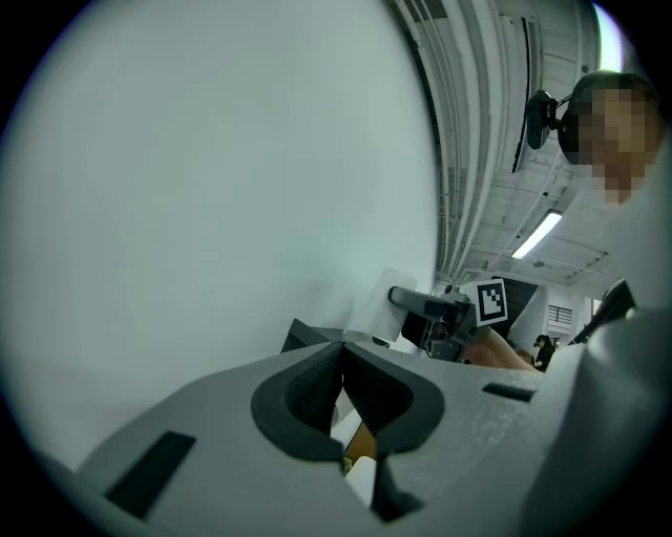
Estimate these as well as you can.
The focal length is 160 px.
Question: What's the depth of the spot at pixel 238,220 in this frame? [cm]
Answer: 12.4 cm

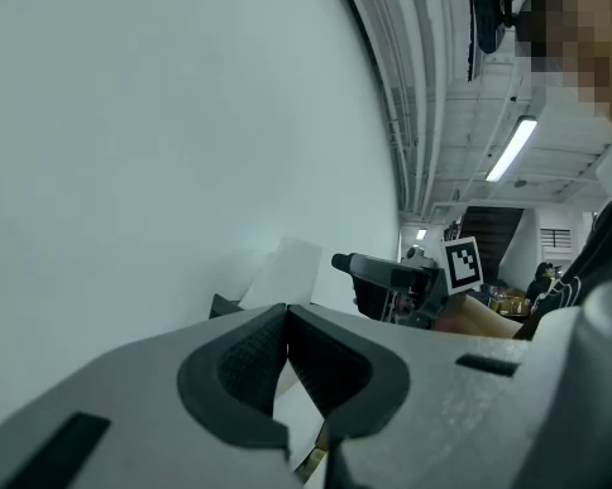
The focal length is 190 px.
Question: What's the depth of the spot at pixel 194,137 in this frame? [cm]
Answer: 16.4 cm

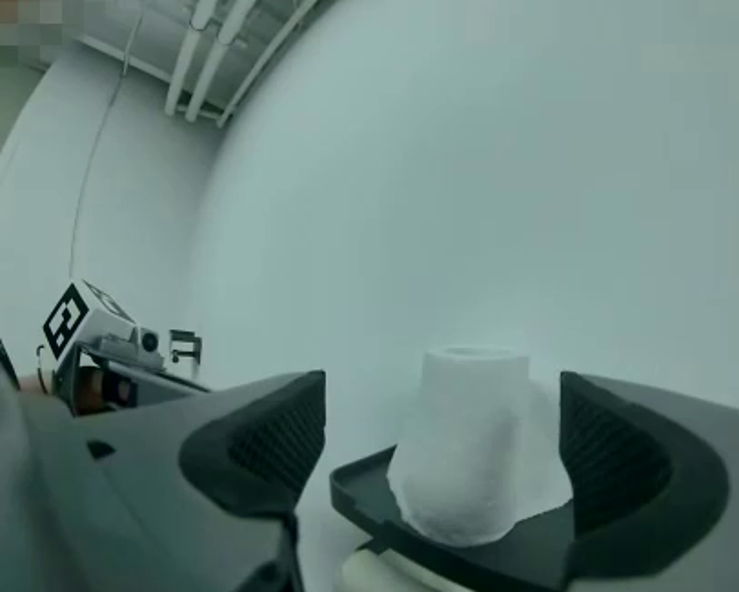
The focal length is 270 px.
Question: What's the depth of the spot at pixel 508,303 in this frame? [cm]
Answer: 19.3 cm

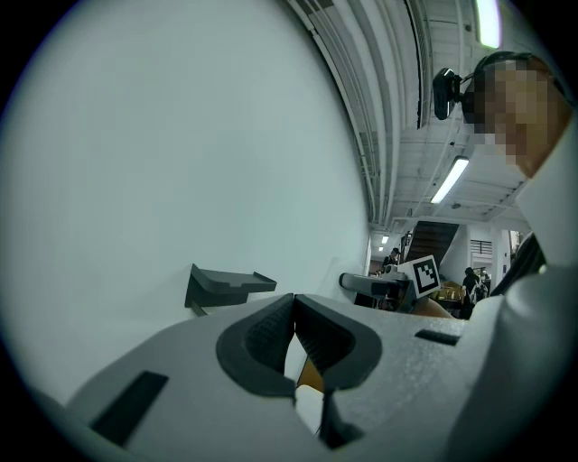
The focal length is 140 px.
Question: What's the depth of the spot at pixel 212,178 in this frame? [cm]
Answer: 25.2 cm

